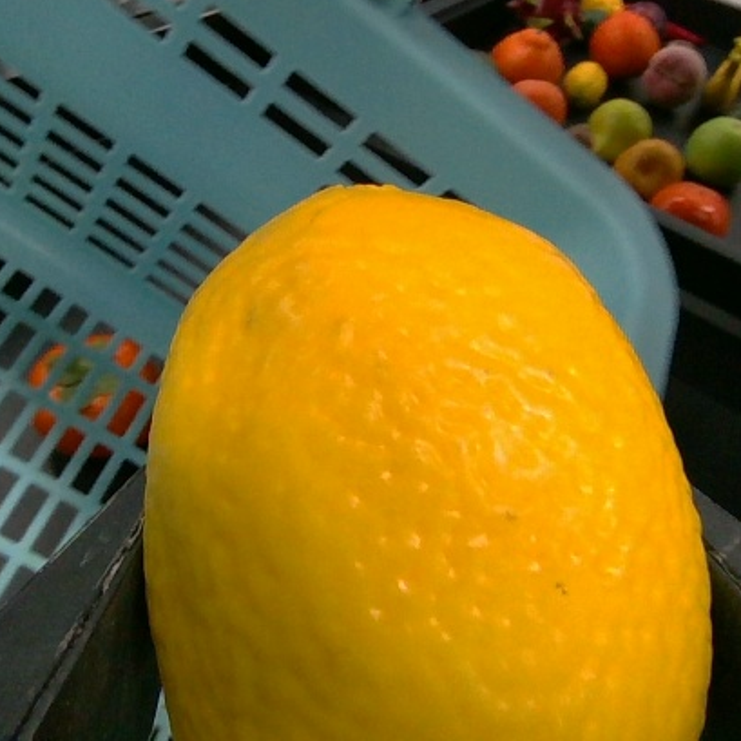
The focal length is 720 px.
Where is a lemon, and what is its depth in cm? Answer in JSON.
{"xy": [424, 524], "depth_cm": 6.0}
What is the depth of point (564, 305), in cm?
7.1
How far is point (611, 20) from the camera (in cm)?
103.3
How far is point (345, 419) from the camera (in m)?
0.06
